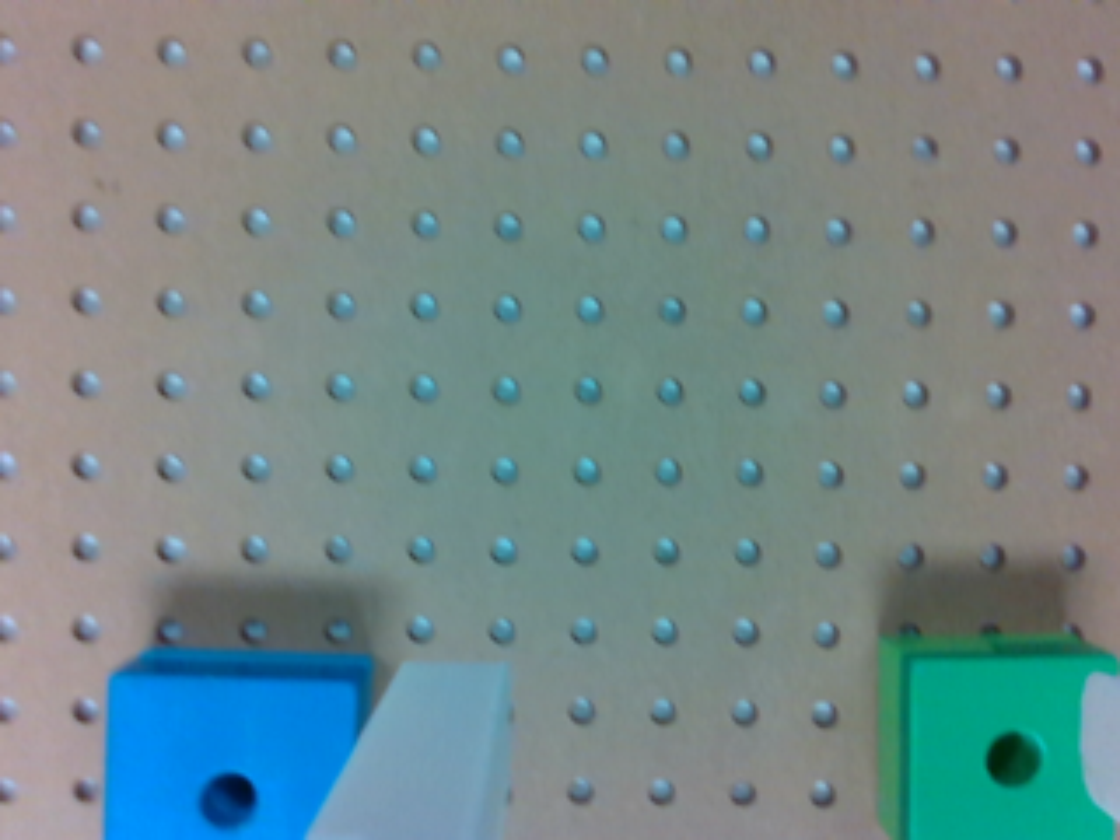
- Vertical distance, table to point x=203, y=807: 26 millimeters
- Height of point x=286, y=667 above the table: 16 millimeters
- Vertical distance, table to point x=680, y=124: 0 millimeters
